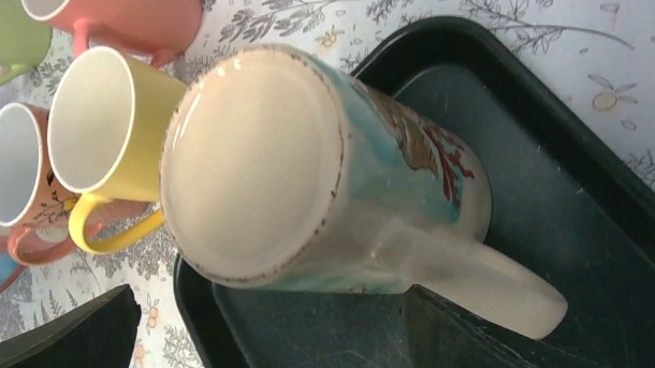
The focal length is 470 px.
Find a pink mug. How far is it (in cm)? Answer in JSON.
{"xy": [134, 12], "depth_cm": 29.9}
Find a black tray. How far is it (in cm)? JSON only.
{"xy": [305, 352], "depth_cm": 28.4}
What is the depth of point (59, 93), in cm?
27.2
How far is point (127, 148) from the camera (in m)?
0.23
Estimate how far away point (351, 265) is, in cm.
14.2
